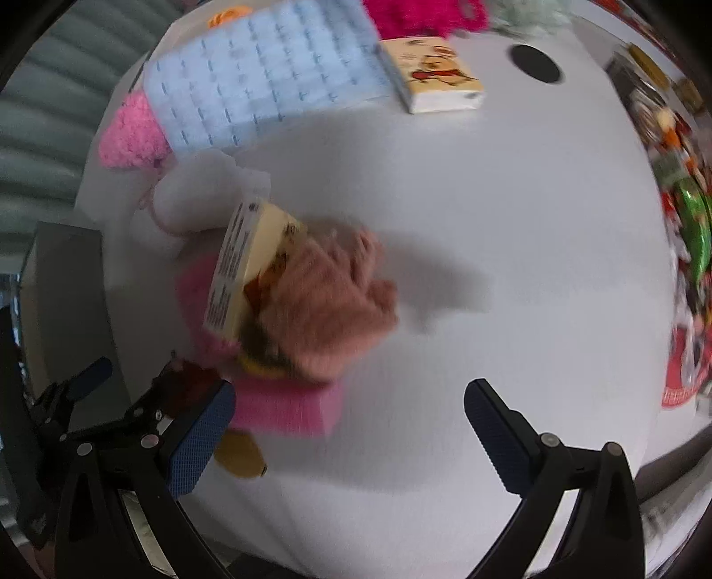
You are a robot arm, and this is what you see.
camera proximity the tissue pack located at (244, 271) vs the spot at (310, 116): the tissue pack located at (244, 271)
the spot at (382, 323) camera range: 12 centimeters
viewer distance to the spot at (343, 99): 16 centimeters
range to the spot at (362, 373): 17 centimeters
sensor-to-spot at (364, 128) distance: 16 centimeters
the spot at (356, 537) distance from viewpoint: 17 centimeters
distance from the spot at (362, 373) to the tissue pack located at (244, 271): 9 centimeters
